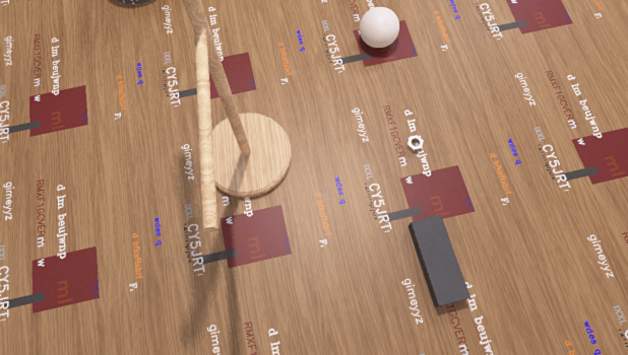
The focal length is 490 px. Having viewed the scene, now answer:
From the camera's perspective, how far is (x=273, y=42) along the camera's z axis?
2.016 feet

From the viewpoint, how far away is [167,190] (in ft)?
1.81

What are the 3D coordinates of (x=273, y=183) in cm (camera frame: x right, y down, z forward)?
(-4.4, 0.6, 54.0)

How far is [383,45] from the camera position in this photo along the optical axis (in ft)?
1.92

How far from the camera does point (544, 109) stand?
581 millimetres

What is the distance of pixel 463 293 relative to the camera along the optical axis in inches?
19.42

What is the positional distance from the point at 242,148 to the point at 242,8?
21.7cm

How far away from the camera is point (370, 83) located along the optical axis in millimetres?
594

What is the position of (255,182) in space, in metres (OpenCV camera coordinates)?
(-0.064, 0.005, 0.539)

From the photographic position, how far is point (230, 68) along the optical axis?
0.60 meters

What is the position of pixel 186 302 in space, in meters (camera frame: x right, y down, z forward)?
(-0.132, 0.129, 0.512)

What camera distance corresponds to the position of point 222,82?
0.40 metres

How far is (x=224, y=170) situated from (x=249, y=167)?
2.8cm

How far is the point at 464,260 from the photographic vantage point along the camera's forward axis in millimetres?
524
